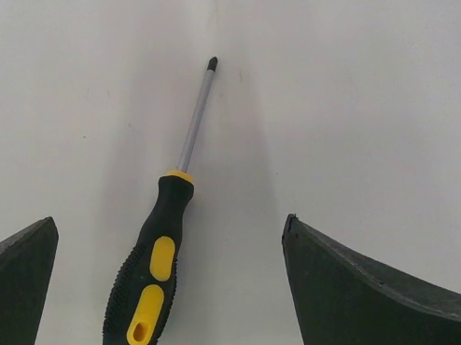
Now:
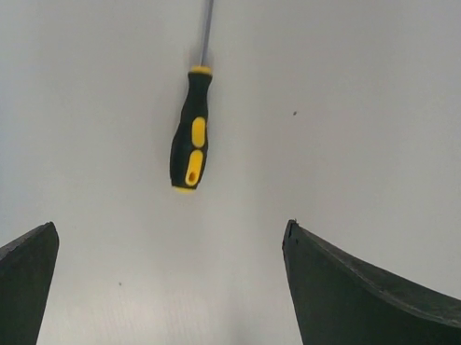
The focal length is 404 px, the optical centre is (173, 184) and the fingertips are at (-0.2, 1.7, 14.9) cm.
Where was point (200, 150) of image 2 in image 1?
[162, 286]
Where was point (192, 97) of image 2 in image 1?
[161, 208]
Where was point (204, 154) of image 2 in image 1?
[168, 295]
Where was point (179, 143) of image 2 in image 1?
[129, 270]
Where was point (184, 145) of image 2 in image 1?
[135, 275]
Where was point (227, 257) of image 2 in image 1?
out of view
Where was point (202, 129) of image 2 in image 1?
[170, 254]
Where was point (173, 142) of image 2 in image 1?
[119, 271]
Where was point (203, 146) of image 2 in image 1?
[168, 282]
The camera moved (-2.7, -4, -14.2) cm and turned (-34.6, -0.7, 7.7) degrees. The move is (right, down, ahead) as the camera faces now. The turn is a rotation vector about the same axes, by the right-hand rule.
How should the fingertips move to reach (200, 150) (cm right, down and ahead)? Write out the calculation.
Match in image 1: (162, 286)
Lens distortion: small
Corrected for the turn = (162, 286) rotated by (34.6, 0.7, -7.7) degrees = (164, 35)
Shift in y = 35 − 150 = -115 px
Pixels from centre = 35 − 184 = -149 px
Depth = (focal length × move down − pixels from centre × move ahead) / shift = (404 × (-4) − (-149) × (-14.2)) / (-115) = (-1616 − 2115.8) / (-115) = -3731.8 / (-115) = 32.5 cm
Right of the camera = (x − centre x) × depth / focal length = (200 − 173) × 32.5 / 404 = 2.2 cm
Down from the camera = (y − centre y) × depth / focal length = (150 − 184) × 32.5 / 404 = -2.7 cm
From the fingertips = (right, down, depth) − fingertips = (2.2, -2.7, 32.5) − (-0.2, 1.7, 14.9) = (2.4, -4.4, 17.6) cm
Between the fingers? no
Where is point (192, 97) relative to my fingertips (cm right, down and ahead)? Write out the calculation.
Match in image 1: (161, 208)
Lens distortion: small
Corrected for the turn = (161, 208) rotated by (34.6, 0.7, -7.7) degrees = (150, -58)
Shift in y = -58 − 97 = -155 px
Pixels from centre = -58 − 184 = -242 px
Depth = (focal length × move down − pixels from centre × move ahead) / shift = (404 × (-4) − (-242) × (-14.2)) / (-155) = (-1616 − 3436.4) / (-155) = -5052.4 / (-155) = 32.6 cm
Right of the camera = (x − centre x) × depth / focal length = (192 − 173) × 32.6 / 404 = 1.5 cm
Down from the camera = (y − centre y) × depth / focal length = (97 − 184) × 32.6 / 404 = -7.0 cm
From the fingertips = (right, down, depth) − fingertips = (1.5, -7.0, 32.6) − (-0.2, 1.7, 14.9) = (1.7, -8.7, 17.7) cm
Between the fingers? no
